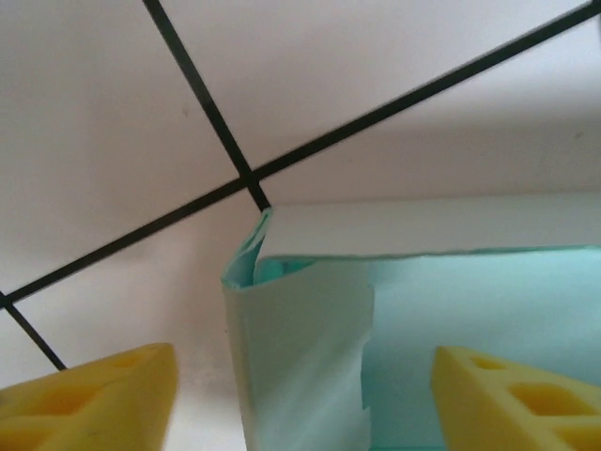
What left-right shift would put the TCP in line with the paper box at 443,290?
Right 4.6 centimetres.
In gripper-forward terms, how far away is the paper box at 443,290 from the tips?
3.1 centimetres.
